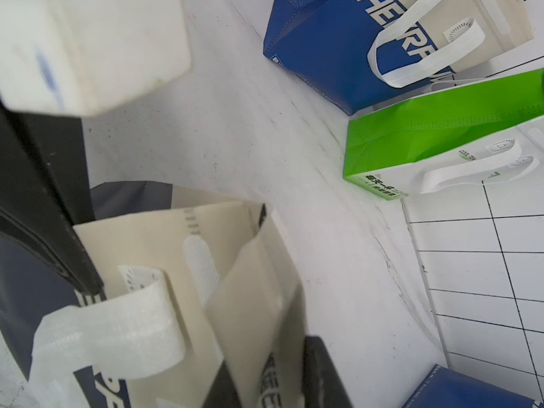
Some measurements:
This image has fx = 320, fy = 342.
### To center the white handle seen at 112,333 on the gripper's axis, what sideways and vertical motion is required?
The gripper should go 67 mm left and 24 mm down.

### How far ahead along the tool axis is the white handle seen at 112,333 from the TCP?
26 mm forward.

